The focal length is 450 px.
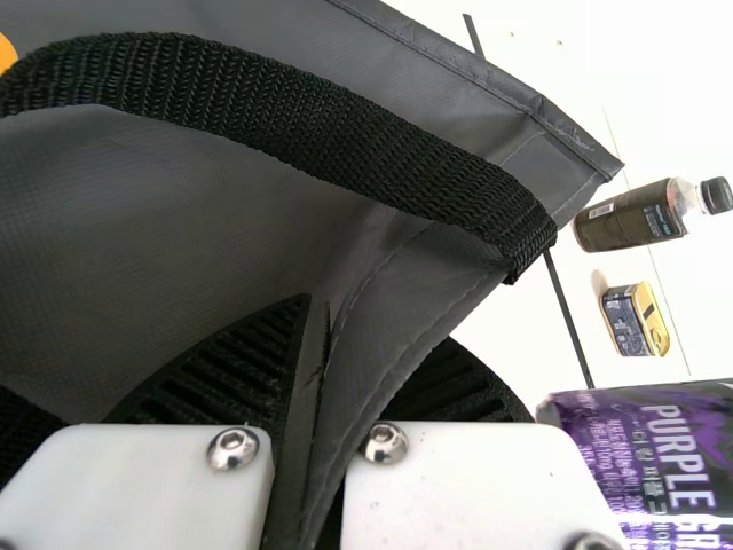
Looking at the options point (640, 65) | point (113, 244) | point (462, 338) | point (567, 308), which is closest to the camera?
point (113, 244)

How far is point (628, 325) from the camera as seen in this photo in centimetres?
57.0

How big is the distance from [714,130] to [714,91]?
53mm

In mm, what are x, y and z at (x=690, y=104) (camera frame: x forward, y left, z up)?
(644, -471, 237)

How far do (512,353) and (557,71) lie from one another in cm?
44.7

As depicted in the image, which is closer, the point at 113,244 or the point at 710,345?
the point at 113,244

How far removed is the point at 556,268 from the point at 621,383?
18.6 centimetres

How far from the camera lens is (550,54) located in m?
0.656

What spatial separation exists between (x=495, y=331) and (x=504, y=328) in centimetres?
1.6

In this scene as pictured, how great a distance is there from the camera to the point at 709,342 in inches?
27.18

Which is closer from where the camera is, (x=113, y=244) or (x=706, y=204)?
(x=113, y=244)

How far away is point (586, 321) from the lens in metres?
0.560

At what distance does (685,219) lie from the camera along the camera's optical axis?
0.498 m

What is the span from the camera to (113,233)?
0.158m

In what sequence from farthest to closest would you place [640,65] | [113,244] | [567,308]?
1. [640,65]
2. [567,308]
3. [113,244]

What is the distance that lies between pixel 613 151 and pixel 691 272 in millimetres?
223

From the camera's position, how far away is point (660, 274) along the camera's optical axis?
719 millimetres

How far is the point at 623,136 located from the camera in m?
0.718

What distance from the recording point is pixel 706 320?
687 millimetres

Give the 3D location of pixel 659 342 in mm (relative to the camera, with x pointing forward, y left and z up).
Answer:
(570, -377, -95)

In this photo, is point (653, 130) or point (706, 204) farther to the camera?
point (653, 130)

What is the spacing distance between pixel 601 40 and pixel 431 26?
0.386 metres

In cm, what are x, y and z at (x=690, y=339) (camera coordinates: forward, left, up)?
(70.9, -51.9, -11.5)
